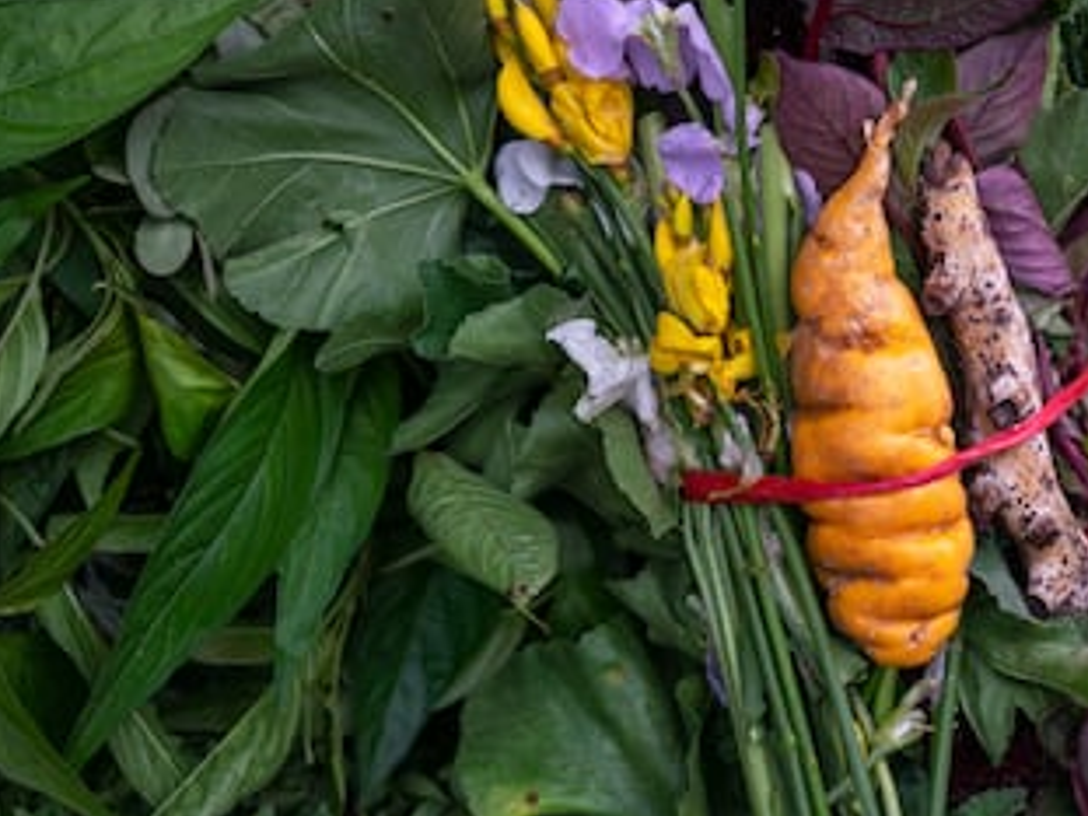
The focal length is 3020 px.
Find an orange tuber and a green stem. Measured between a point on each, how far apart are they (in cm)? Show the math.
Orange tuber: pixel (872, 429), depth ≈ 62.5 cm
Green stem: pixel (767, 803), depth ≈ 64.0 cm
Offset in the image plane ≈ 8.4 cm
Depth offset = 64.0 - 62.5 = 1.5 cm
Distance = √(offset in the image plane² + depth offset²) = √(8.4² + 1.5²) = 8.5 cm
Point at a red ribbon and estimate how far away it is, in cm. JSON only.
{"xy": [879, 485], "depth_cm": 62.5}
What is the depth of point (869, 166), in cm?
63.1
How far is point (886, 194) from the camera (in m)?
0.652
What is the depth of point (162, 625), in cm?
64.5
